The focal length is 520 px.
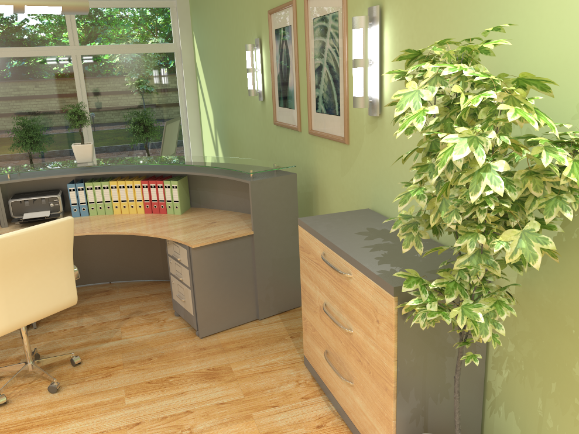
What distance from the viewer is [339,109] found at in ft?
11.3

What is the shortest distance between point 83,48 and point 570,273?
27.0 feet

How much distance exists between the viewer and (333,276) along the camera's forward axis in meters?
2.62

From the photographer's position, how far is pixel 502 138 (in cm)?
138

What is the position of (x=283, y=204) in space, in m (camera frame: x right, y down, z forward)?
(-0.04, -0.09, 3.83)

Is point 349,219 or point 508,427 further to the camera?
point 349,219

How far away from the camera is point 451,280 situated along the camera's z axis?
69.0 inches

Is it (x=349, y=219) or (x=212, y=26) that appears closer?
(x=349, y=219)

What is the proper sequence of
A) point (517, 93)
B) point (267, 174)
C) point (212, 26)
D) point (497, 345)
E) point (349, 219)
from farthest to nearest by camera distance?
point (212, 26) → point (267, 174) → point (349, 219) → point (497, 345) → point (517, 93)

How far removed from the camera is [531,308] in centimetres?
200

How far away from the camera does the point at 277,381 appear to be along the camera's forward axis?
3.14 meters

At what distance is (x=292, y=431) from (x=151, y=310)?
1.90m

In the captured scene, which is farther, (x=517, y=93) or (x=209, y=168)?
(x=209, y=168)

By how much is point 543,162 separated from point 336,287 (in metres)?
1.43

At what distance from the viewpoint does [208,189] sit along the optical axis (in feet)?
14.3

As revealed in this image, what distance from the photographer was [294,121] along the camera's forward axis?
4322 millimetres

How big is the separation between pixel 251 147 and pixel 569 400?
445 centimetres

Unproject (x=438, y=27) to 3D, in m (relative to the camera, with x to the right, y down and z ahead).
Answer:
(0.67, -0.85, 2.32)

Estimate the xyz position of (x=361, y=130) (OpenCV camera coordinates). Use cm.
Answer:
(44, -53, 318)

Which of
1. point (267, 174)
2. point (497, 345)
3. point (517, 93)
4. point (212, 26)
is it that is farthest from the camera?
point (212, 26)

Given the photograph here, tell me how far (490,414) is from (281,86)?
3159 mm

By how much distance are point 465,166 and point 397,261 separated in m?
0.70

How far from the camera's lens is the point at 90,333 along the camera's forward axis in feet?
12.7
